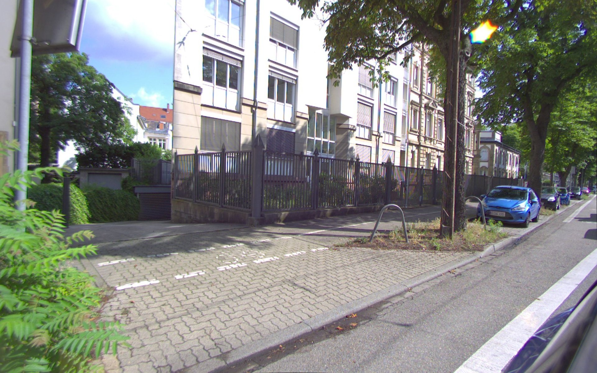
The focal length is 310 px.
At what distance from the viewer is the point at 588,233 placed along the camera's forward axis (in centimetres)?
984

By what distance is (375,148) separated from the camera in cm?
2389

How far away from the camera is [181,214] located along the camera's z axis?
11.9 meters

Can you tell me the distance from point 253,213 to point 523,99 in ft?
50.2

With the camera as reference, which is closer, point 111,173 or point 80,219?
point 80,219

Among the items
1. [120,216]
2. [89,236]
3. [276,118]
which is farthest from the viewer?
[120,216]

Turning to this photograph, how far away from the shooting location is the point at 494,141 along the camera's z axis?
49.0 meters

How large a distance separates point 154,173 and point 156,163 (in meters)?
0.81

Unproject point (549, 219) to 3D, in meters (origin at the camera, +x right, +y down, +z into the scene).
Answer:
(11.71, 1.60, 14.15)

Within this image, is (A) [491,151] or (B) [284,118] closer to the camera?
(B) [284,118]

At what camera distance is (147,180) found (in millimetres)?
25354

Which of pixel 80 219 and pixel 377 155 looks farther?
pixel 377 155

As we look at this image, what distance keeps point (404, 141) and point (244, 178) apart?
2160 cm

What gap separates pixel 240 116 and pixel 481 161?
156 feet

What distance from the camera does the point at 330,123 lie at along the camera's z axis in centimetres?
2250

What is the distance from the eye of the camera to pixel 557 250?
23.6 feet

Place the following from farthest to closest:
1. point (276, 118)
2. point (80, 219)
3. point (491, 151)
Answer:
point (491, 151)
point (276, 118)
point (80, 219)

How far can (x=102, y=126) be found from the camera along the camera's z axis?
2760cm

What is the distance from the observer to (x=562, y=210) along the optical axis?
733 inches

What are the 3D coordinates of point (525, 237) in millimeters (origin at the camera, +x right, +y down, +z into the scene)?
(6968, 1603, 9324)

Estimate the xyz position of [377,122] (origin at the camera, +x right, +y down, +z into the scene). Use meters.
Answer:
(6.45, -4.48, 23.90)

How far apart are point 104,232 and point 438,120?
32.3 m

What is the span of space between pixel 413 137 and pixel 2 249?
1129 inches
